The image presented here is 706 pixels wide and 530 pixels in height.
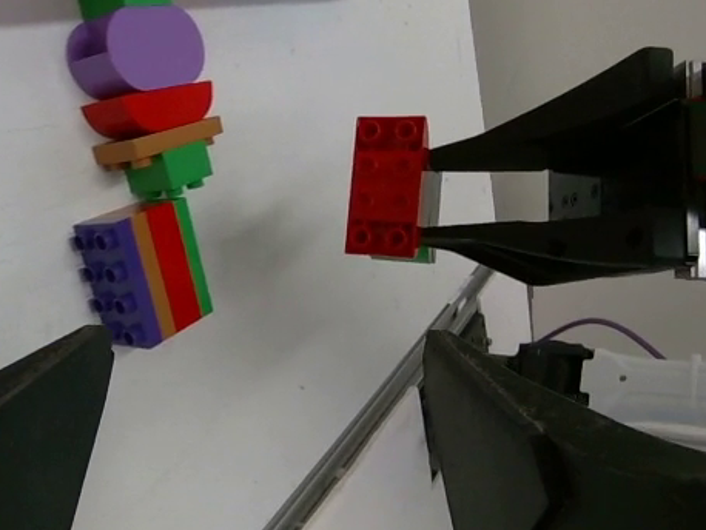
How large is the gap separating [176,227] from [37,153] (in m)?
0.073

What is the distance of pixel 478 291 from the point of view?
30.52 inches

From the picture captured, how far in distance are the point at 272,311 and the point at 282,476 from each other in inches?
4.77

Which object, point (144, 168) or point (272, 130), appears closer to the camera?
point (144, 168)

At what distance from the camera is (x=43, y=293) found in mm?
265

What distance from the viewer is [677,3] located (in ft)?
2.424

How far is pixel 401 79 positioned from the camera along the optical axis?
0.590 metres

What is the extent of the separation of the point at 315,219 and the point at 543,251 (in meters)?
0.230

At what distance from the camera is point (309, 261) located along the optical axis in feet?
1.494

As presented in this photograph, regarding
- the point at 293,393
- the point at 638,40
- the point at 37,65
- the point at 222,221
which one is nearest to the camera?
the point at 37,65

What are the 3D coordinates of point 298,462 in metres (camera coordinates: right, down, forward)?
(-0.041, 0.147, 0.446)

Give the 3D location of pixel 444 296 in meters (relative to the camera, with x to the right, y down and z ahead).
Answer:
(0.101, 0.036, 0.695)

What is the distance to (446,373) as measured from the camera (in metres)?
0.128

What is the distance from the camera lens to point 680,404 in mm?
549

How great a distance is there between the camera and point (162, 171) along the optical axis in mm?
292

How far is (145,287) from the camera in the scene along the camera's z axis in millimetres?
280

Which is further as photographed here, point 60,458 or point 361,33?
point 361,33

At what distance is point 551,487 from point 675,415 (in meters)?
0.548

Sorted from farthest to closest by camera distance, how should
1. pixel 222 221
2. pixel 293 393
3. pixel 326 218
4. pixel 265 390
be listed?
pixel 326 218
pixel 293 393
pixel 265 390
pixel 222 221

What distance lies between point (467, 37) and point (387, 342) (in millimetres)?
402

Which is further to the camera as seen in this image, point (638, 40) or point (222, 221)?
point (638, 40)

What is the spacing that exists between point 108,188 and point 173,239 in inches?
1.70

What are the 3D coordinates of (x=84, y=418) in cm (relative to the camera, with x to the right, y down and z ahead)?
(-5.8, 3.3, 12.5)
